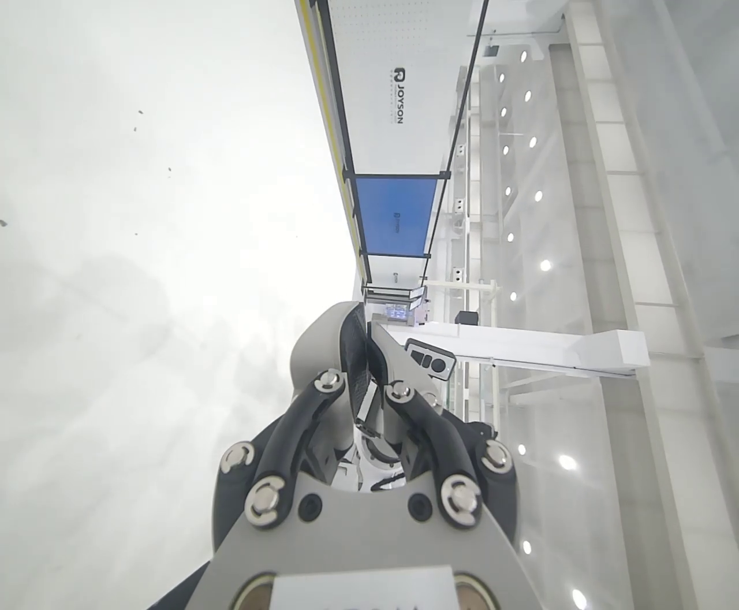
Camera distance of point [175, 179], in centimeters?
17.3
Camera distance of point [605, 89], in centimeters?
313.8
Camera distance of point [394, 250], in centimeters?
338.0
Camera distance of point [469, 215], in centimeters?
518.2
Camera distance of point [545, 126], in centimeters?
406.2
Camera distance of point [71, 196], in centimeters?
11.7
